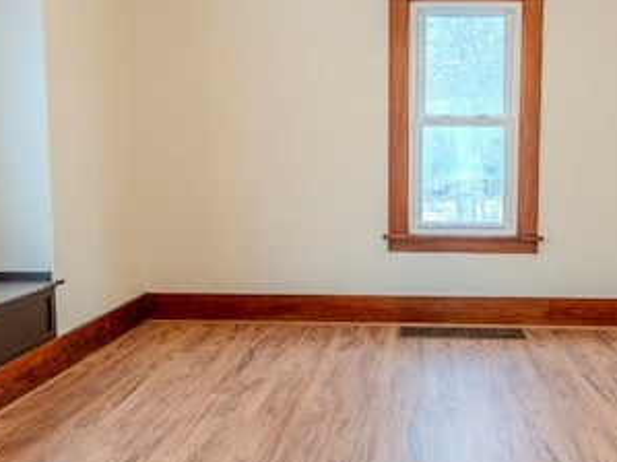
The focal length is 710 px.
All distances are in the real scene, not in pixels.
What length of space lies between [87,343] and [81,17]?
1.78 metres

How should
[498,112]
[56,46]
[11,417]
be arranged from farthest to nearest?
[498,112] > [56,46] > [11,417]

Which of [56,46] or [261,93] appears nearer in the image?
[56,46]

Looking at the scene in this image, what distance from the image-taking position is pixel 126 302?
15.5 feet

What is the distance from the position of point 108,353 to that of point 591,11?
362 centimetres

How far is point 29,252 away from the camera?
12.4ft

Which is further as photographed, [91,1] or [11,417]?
[91,1]

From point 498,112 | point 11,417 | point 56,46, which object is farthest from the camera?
point 498,112

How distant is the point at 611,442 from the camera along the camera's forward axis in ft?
8.67

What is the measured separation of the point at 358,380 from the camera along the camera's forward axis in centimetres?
354

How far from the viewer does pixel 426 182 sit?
4759 millimetres

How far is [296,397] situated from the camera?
10.9 ft

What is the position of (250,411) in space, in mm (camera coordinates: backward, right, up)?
(-3170, -247, -799)

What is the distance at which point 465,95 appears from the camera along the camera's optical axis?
4.66 meters

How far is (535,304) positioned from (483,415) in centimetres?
181

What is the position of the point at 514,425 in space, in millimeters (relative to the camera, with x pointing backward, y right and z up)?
(-2862, 862, -816)

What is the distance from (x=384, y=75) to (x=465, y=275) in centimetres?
143

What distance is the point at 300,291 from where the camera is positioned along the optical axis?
4.87m

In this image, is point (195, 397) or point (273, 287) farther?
point (273, 287)

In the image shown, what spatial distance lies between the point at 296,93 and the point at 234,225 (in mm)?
975

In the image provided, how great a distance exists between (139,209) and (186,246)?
0.39 metres

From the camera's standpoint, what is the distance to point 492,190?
4.70 meters

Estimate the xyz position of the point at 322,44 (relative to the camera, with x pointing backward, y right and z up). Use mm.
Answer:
(-4701, 108, 1212)
